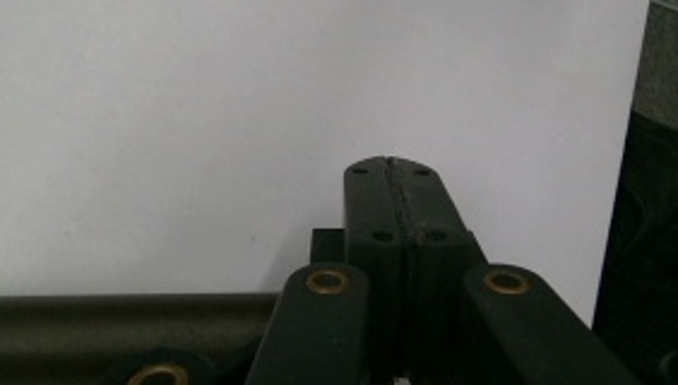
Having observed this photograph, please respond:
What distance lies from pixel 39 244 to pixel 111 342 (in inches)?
1.71

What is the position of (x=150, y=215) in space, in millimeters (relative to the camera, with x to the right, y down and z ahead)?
(-44, 5, 123)

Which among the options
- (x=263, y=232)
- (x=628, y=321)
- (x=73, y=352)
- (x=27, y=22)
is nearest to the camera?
(x=73, y=352)

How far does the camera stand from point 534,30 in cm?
15.3

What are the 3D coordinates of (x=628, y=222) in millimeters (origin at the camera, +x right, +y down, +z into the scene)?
(118, 12, 210)

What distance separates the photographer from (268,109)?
13.7cm

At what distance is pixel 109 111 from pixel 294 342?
0.098 metres

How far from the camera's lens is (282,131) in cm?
13.4

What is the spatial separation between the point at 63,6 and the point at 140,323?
0.103m

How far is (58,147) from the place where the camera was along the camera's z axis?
129 mm

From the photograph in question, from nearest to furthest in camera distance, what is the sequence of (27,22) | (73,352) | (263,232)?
(73,352)
(263,232)
(27,22)

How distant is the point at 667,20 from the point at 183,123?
1.289 m

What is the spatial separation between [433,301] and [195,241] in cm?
6.4

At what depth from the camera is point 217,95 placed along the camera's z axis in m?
0.138

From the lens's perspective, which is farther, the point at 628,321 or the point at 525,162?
the point at 628,321

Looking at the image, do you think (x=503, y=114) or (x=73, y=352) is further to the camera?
(x=503, y=114)

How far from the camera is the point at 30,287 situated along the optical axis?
0.112m

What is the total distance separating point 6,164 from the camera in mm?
125

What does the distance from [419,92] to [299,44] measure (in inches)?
1.41

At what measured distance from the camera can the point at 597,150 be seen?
0.451ft

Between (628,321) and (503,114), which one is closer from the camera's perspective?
(503,114)

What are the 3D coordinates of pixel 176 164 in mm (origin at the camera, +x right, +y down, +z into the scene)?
(-40, -7, 129)

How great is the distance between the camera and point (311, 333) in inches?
2.42
